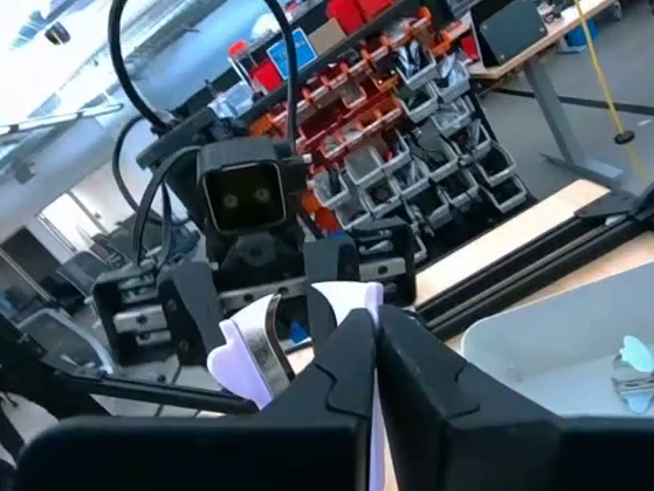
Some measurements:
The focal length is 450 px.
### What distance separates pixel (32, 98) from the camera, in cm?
around 406.8 cm

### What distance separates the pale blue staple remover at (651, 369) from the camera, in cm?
around 32.9 cm

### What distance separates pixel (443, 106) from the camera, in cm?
around 195.8 cm

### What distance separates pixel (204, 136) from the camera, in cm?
around 30.4 cm

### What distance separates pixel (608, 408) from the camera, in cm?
around 35.9 cm

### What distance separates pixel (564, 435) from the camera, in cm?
around 3.4 cm

